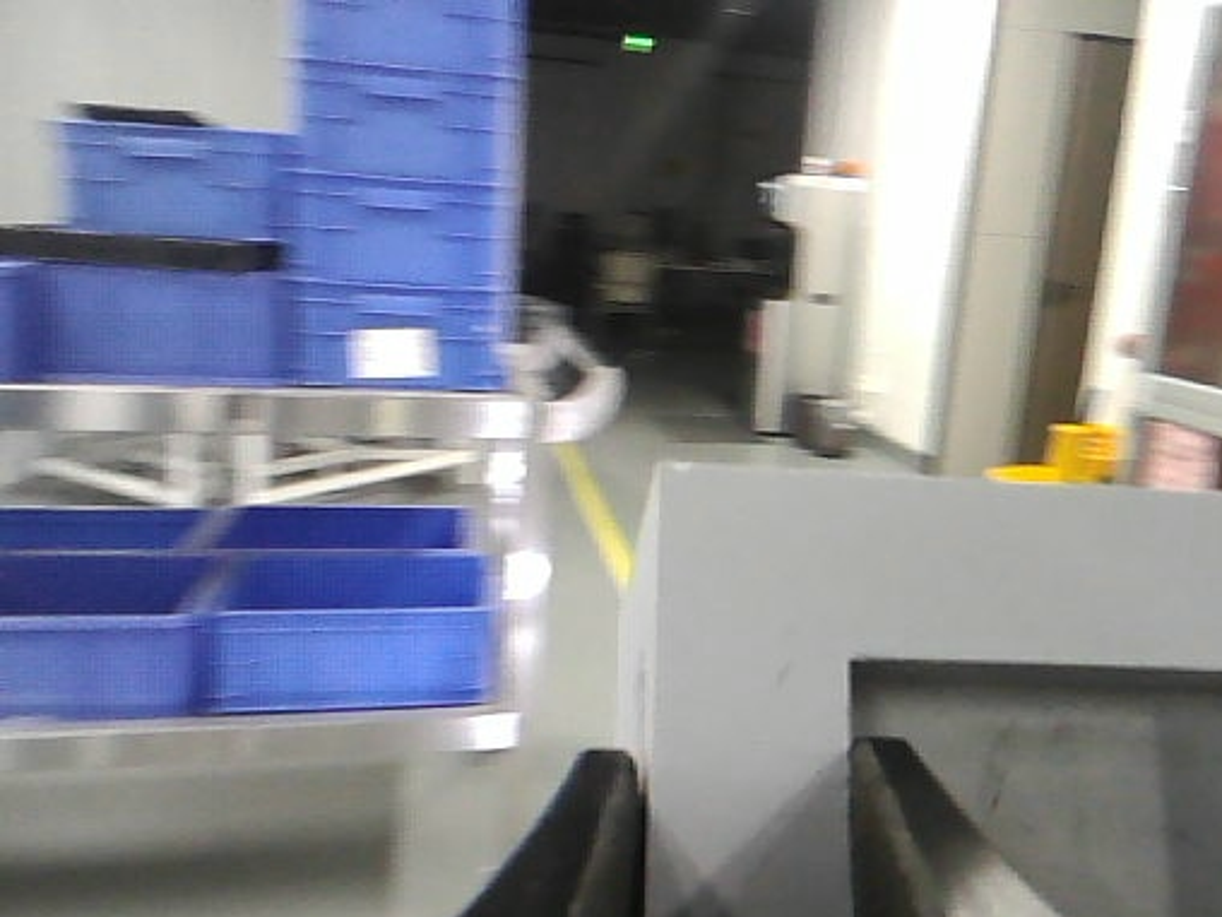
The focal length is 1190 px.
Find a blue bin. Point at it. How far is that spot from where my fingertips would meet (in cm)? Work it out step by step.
Where the fingertips would meet: pixel (745, 823), depth ≈ 12.0 cm
Blue bin: pixel (318, 631), depth ≈ 183.2 cm
Ahead = object depth - fingertip depth = 183.2 - 12.0 = 171.2 cm
Right of the fingertips ≈ -64.7 cm
Down from the fingertips ≈ 13.3 cm
Straight-line distance = √(ahead² + right² + down²) = √(171.2² + (-64.7)² + 13.3²) = 183.5 cm
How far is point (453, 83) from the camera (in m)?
1.792
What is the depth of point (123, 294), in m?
1.781
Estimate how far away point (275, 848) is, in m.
2.176
